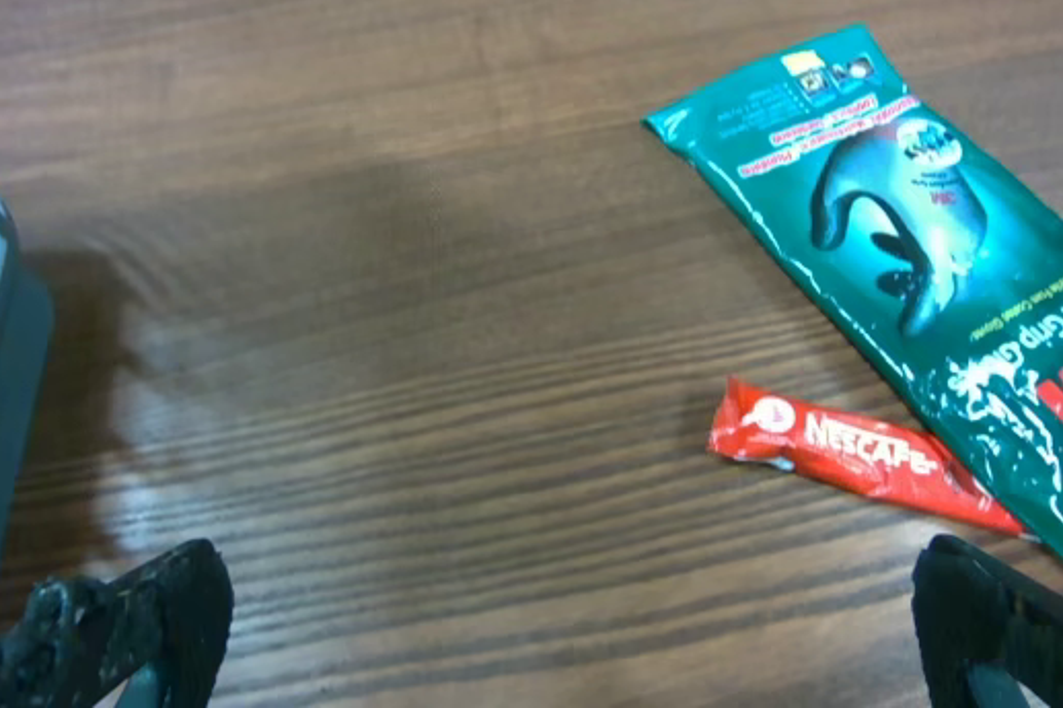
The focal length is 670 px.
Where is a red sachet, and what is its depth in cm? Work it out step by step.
Location: (883, 459)
Edges: (716, 414), (983, 490)
Apparent size = sqrt((983 - 716)^2 + (490 - 414)^2) = 278 px
Actual size ≈ 10.1 cm
Depth = focal length * actual size / apparent size = 670 * 10.1 / 278 = 24.3 cm
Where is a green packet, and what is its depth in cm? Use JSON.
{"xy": [1055, 365], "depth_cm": 26.1}
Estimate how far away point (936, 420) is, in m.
0.253
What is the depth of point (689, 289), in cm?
28.9
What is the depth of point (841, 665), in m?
0.218
